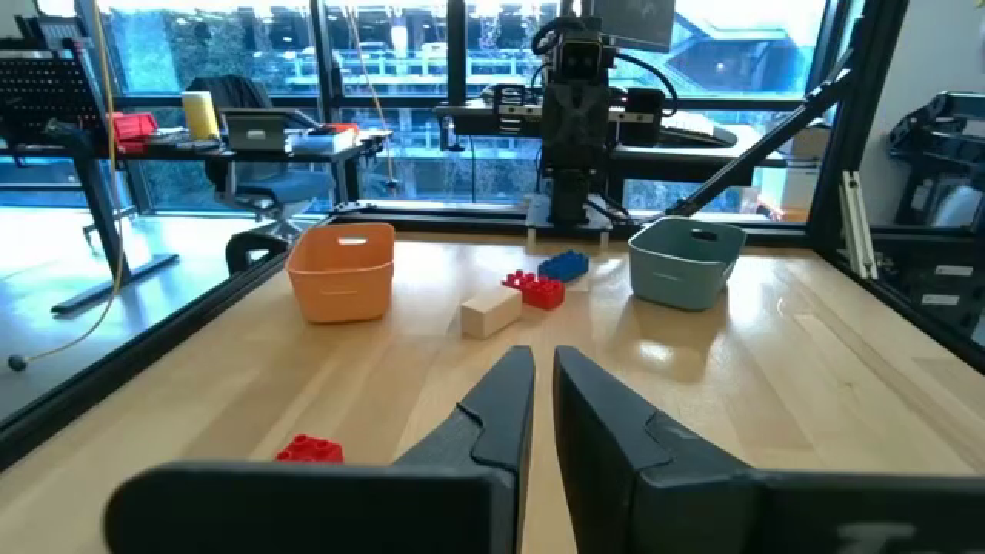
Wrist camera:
Sideways adjustment for the beige block at (494, 308), in cm?

1.4 centimetres to the left.

Give the along-axis distance from the fingertip plane to the beige block at (494, 308). [cm]

About 34.5 centimetres.

Fingertips to the red block at (542, 290): how far, in cm?

About 43.3 centimetres.

